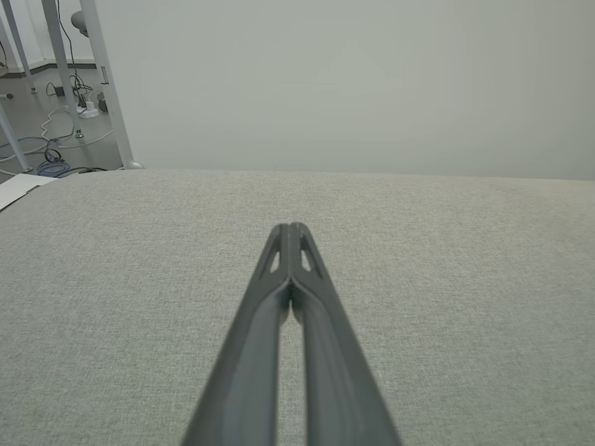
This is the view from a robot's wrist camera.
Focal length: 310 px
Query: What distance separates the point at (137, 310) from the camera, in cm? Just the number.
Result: 24.0
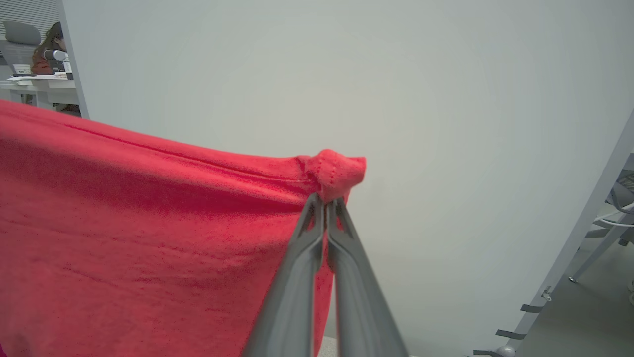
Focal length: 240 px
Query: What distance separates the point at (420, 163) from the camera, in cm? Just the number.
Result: 46.2
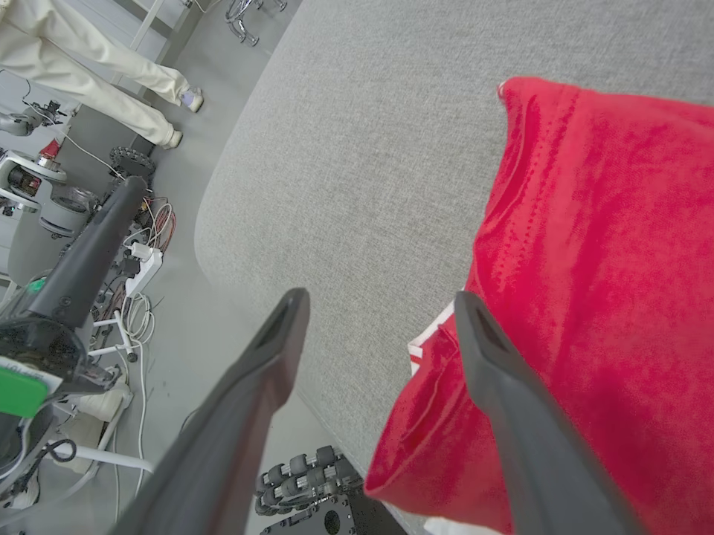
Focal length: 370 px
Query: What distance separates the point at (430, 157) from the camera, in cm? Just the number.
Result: 20.4
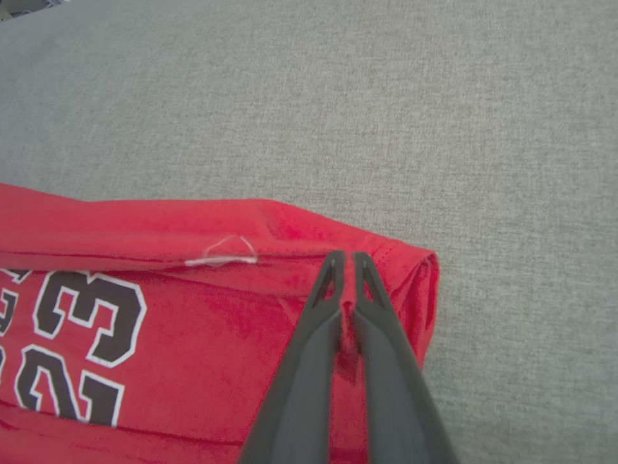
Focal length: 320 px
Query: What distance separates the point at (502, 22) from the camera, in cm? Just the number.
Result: 16.3
